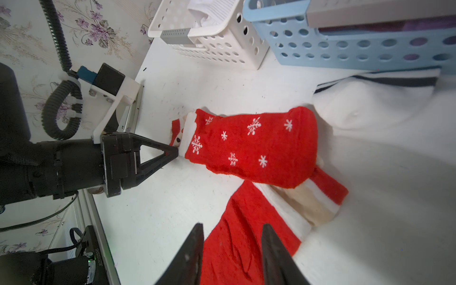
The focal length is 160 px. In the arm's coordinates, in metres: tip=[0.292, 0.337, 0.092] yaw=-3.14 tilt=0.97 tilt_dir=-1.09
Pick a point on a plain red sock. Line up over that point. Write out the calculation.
Plain red sock: at (237, 236)
Where the gripper would land: (274, 222)
Error right in the image ≈ -0.044 m
Error up in the image ≈ -0.015 m
Image right, in the arm's axes = (cos(yaw), sin(yaw)) = (cos(-3.14), sin(-3.14)) = (-1.000, -0.002)
Image up, in the arm's axes = (-sin(yaw), cos(yaw)) = (0.002, -1.000)
Move = error right × image right + error up × image up = -0.044 × (-1.000, -0.002) + (-0.015) × (0.002, -1.000) = (0.044, 0.015) m
New position = tip + move = (0.292, 0.337) + (0.044, 0.015) = (0.336, 0.352) m
Length of the move = √(0.044² + 0.015²) = 0.046 m
Lined up before moving (within 0.02 m)? 0.046 ≥ 0.02, so no
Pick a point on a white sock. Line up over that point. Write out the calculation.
White sock: at (370, 103)
Where the gripper would land: (274, 222)
Error right in the image ≈ 0.088 m
Error up in the image ≈ 0.081 m
Image right, in the arm's axes = (cos(yaw), sin(yaw)) = (cos(-3.14), sin(-3.14)) = (-1.000, -0.002)
Image up, in the arm's axes = (-sin(yaw), cos(yaw)) = (0.002, -1.000)
Move = error right × image right + error up × image up = 0.088 × (-1.000, -0.002) + 0.081 × (0.002, -1.000) = (-0.088, -0.081) m
New position = tip + move = (0.292, 0.337) + (-0.088, -0.081) = (0.204, 0.256) m
Length of the move = √((-0.088)² + (-0.081)²) = 0.120 m
Lined up before moving (within 0.02 m)? 0.120 ≥ 0.02, so no
